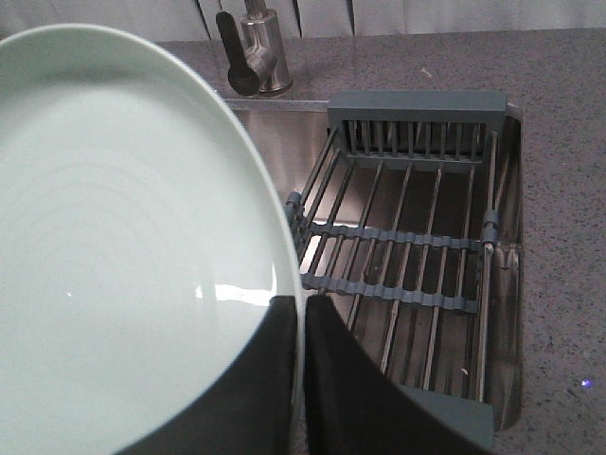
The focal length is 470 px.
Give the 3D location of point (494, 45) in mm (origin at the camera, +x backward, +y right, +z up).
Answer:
(-579, 237, 203)

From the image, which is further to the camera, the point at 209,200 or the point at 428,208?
the point at 428,208

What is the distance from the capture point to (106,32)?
0.470ft

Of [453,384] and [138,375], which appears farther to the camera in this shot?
[453,384]

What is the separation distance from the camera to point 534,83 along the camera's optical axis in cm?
50.4

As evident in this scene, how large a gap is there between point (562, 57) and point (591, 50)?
33 mm

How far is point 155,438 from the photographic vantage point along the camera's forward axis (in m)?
0.06

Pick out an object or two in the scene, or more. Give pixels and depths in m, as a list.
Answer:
- drying rack [407,264]: 0.453 m

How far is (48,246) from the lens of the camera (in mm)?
161

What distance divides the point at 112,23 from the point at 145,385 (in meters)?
0.81

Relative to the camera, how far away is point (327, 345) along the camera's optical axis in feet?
0.30

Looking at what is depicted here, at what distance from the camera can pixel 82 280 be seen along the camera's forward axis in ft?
0.51

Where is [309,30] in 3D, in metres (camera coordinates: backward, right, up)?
(-0.695, 0.012, 0.266)

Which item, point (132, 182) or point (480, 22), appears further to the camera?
point (480, 22)

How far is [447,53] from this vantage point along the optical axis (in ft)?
1.93

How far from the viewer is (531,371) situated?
283mm

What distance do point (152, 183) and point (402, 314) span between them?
316 mm

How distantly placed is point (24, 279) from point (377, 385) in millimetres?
135
